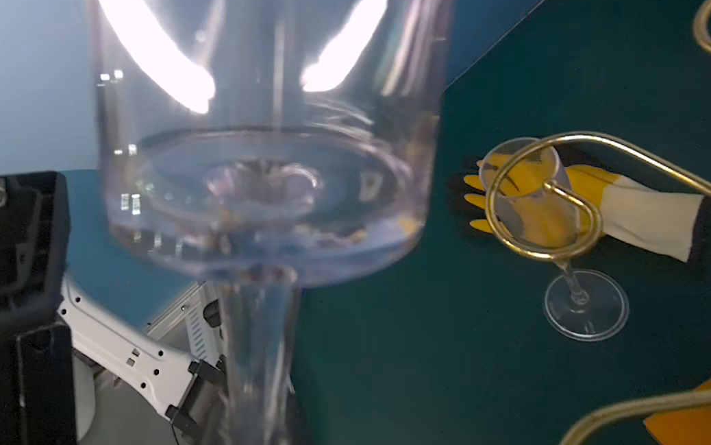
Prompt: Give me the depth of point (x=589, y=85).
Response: 669 millimetres

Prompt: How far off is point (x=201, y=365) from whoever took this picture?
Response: 511 millimetres

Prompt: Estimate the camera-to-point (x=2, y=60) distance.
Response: 502 millimetres

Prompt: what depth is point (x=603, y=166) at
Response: 595 millimetres

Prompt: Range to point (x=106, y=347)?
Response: 497 millimetres

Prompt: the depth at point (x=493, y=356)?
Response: 548 millimetres

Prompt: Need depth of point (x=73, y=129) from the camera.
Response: 593 millimetres

